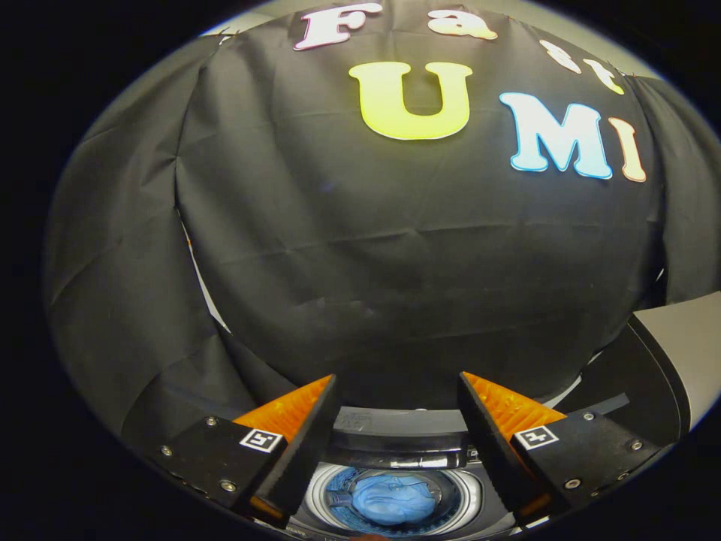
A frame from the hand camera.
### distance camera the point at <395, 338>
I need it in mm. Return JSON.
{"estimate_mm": 700}

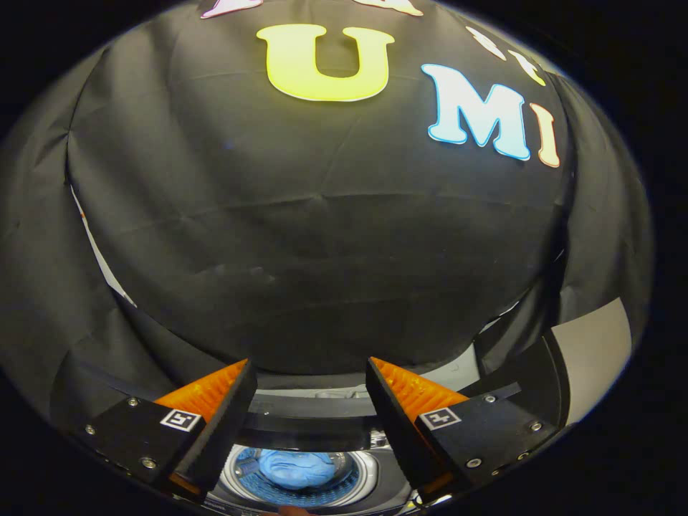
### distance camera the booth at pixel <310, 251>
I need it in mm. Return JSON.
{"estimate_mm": 594}

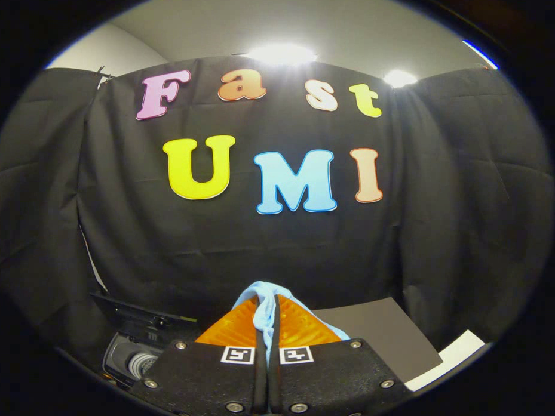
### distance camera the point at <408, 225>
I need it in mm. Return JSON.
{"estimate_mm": 856}

